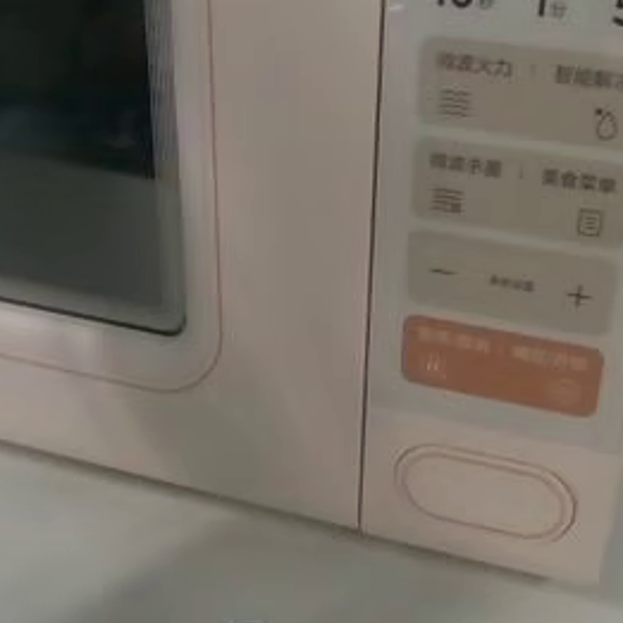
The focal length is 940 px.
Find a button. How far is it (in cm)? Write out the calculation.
Position in the image: (464, 488)
Edge pixels: (398, 474), (573, 511)
Size in the image = √((573 - 398)² + (511 - 474)²) = 179 px
True size ≈ 5.7 cm
Distance = focal length · true size / size in the image = 940 · 5.7 / 179 = 29.9 cm
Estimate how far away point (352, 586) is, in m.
0.316
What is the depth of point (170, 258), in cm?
30.0
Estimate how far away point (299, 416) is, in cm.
30.7
